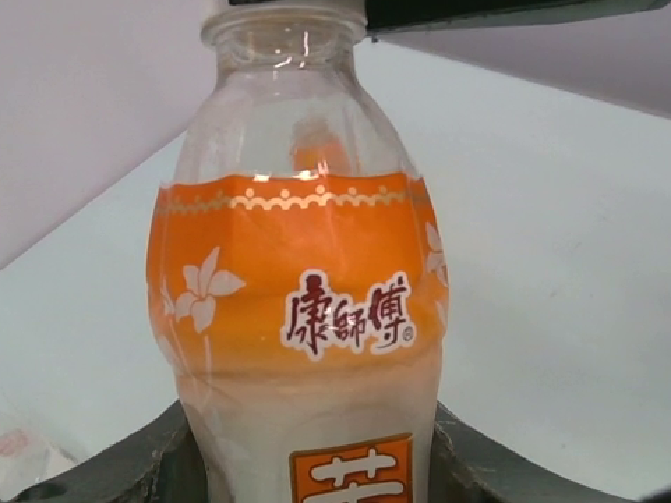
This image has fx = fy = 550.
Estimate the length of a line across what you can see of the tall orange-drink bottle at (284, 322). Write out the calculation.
True size ≈ 5.2 cm
Endpoints: (152, 322), (445, 322)
Apparent size = 445 - 152 = 293 px
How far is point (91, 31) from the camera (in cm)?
60.7
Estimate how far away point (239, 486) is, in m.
0.08
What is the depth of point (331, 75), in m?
0.09
